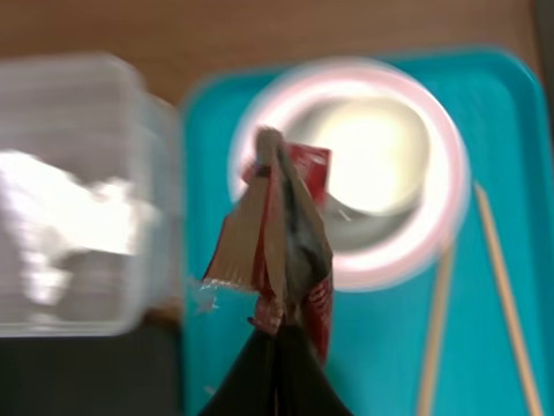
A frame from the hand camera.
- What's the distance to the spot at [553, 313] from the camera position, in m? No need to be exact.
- Around 0.29m.
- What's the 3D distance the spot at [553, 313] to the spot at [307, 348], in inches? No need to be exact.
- Around 12in, point to point.
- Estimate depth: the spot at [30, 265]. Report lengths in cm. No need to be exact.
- Approximately 31cm.
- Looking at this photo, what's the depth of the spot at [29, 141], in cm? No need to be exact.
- Roughly 37cm from the viewpoint.
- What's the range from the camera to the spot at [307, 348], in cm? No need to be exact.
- Roughly 8cm from the viewpoint.
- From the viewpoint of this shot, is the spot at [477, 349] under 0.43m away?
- yes
